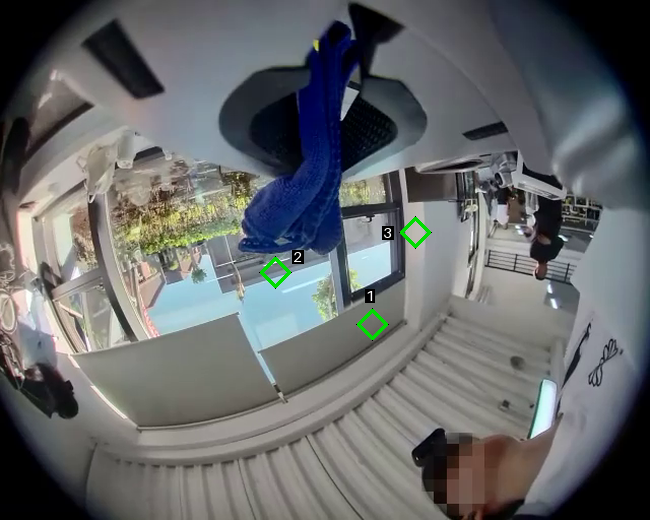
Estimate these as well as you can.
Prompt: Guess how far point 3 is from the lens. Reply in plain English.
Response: Depth: 1.51 m.

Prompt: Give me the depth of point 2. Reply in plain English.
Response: Its depth is about 1.11 m.

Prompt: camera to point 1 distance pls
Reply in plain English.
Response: It's about 1.54 m away.

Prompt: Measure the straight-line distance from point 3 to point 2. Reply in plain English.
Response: Estimated: 1.48 m.

